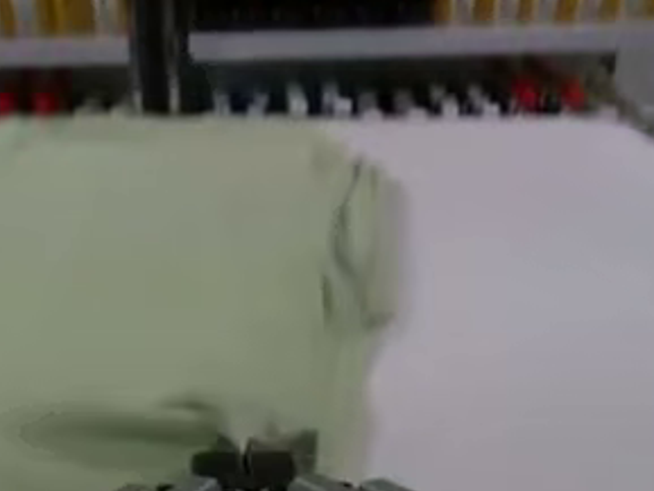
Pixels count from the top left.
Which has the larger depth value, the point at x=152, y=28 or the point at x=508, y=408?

the point at x=152, y=28

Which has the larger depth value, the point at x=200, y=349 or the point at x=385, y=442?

the point at x=200, y=349

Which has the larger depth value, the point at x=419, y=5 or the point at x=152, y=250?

the point at x=419, y=5

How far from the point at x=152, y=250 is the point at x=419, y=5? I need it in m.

around 1.051m

